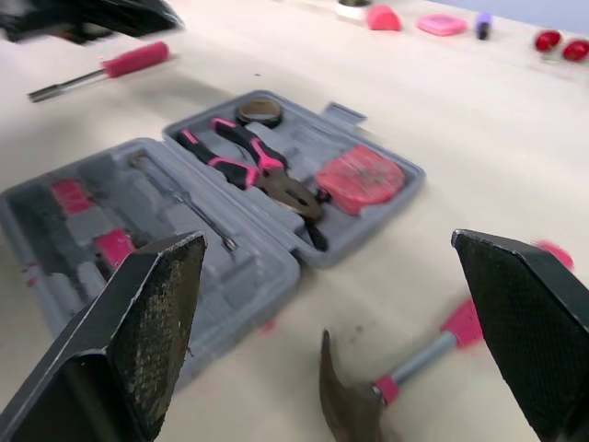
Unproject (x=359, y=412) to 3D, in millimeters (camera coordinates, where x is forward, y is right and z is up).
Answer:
(160, 28, -85)

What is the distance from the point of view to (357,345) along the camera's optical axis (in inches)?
7.31

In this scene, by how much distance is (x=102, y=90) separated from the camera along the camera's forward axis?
406 millimetres

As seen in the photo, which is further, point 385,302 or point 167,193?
point 167,193

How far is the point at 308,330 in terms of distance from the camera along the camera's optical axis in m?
0.19

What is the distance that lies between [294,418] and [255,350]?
3.9 centimetres

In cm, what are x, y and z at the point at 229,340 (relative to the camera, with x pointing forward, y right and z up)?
(17.7, -3.2, -5.9)

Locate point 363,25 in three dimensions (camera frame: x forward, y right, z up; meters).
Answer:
(0.602, 0.114, 0.325)

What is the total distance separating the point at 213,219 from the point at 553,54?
0.55 meters

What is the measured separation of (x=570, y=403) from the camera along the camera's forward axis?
0.06 meters

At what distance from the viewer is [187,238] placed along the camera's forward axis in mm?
92

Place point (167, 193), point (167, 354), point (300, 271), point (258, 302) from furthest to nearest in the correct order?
point (167, 193) → point (300, 271) → point (258, 302) → point (167, 354)

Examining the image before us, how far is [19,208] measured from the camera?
0.24 m

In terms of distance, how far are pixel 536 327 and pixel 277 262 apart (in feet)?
0.50

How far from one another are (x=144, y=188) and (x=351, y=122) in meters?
0.18

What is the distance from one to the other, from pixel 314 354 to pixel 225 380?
0.04m

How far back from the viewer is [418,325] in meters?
0.20

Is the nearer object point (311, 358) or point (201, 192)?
point (311, 358)

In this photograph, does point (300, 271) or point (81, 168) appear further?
point (81, 168)

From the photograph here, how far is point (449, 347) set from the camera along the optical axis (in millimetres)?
184

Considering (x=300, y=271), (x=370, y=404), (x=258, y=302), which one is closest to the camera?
(x=370, y=404)

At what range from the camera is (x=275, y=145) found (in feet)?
0.97
